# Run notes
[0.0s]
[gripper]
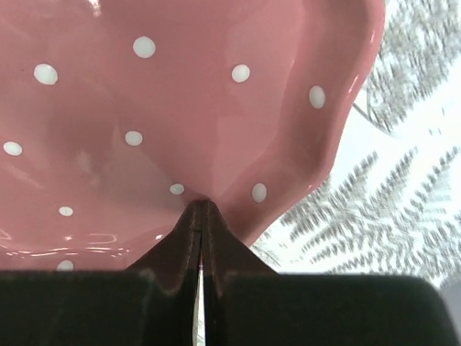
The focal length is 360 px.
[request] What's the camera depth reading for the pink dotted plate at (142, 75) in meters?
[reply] Approximately 0.110 m
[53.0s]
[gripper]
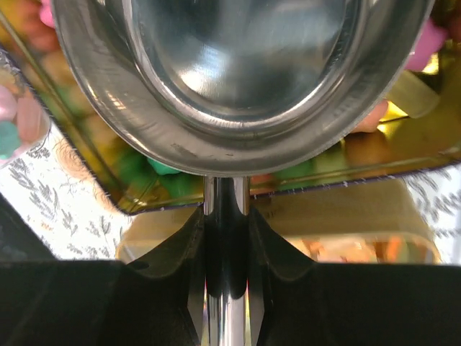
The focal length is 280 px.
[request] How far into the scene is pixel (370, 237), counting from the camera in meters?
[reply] Approximately 0.132 m
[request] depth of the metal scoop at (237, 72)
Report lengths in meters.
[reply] Approximately 0.129 m
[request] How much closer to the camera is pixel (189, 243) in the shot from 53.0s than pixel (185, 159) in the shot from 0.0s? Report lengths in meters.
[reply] 0.040 m
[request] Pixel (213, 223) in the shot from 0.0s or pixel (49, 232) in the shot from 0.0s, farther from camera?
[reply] Pixel (49, 232) in the shot from 0.0s
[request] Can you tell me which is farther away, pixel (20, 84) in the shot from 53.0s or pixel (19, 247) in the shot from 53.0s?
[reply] Pixel (19, 247) in the shot from 53.0s
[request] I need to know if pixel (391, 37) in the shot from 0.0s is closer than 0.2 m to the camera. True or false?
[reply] True
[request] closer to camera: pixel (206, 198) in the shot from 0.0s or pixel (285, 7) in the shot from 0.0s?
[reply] Pixel (285, 7) in the shot from 0.0s
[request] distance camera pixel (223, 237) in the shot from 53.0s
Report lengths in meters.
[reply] Approximately 0.103 m
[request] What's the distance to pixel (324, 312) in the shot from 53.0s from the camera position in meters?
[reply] Approximately 0.030 m
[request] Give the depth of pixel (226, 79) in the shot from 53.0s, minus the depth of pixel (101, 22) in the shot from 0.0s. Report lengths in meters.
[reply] 0.031 m
